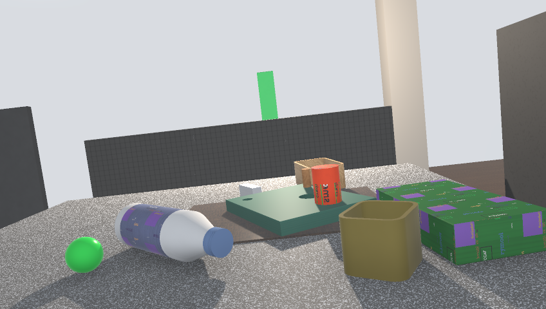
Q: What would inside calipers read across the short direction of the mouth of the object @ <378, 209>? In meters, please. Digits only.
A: 0.053
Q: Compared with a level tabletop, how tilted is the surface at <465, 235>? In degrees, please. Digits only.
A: 90
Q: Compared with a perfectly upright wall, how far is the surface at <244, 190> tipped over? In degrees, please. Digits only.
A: 0
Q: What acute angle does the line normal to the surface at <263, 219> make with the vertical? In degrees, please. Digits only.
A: 89
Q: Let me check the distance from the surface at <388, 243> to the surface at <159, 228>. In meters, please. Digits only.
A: 0.248
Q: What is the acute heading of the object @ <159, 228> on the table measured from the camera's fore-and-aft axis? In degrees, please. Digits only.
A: 46
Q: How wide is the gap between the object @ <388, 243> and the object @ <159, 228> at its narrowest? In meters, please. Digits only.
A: 0.116
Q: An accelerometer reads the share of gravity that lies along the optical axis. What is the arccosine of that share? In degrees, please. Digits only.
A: 84
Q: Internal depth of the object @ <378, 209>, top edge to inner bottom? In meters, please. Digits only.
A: 0.050
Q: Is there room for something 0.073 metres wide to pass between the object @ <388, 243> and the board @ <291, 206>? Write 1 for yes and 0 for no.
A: 1
